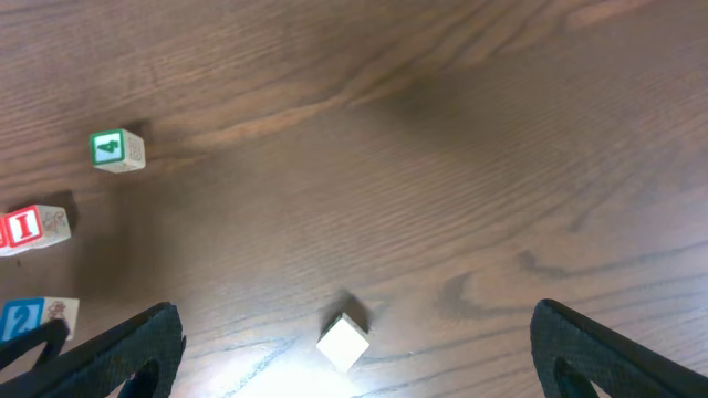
For the fingers to line up with the block near x=116, y=144, the hand should shift 20 centimetres to the left.
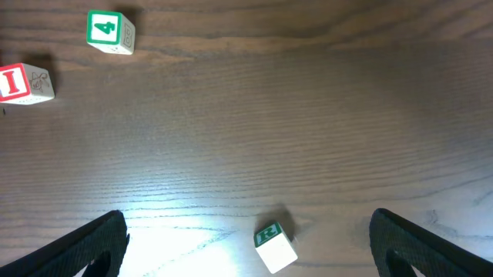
For the fingers to line up with the butterfly block near x=26, y=87, the hand should shift 19 centimetres to the left.
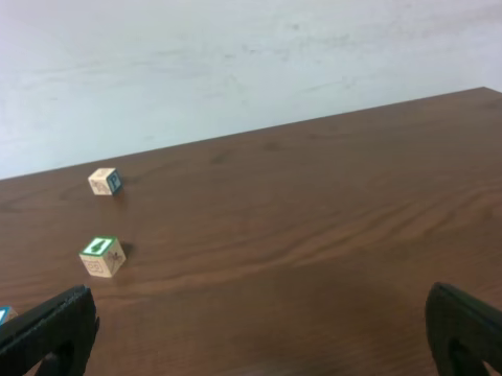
For the fingers to line up with the block near x=104, y=257, the hand should shift 15 centimetres to the left.
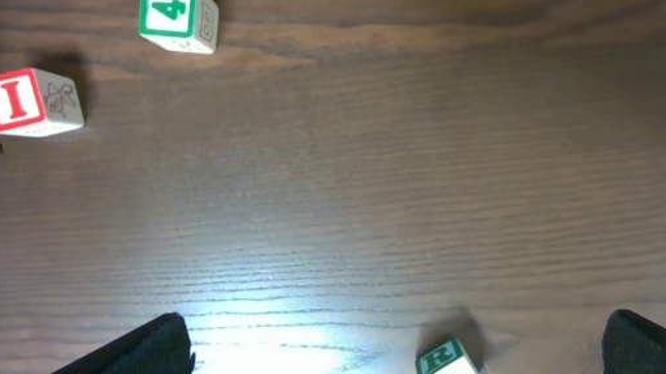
For the fingers to line up with the block near x=32, y=100, the hand should shift 19 centimetres to the left.
